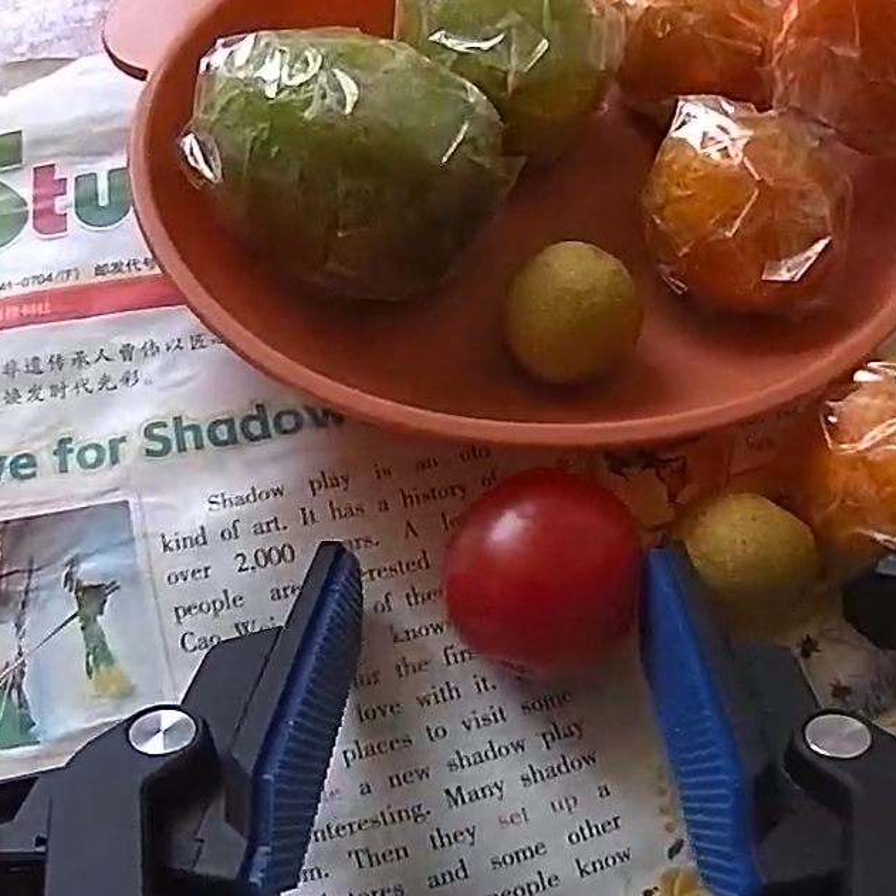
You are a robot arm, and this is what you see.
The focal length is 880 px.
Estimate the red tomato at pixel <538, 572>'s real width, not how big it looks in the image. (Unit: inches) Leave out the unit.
1.0
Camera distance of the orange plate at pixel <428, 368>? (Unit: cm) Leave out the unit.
14.0
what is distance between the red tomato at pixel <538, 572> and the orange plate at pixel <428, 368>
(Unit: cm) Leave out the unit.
4.4
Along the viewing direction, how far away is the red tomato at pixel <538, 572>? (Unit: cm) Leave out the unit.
10.9
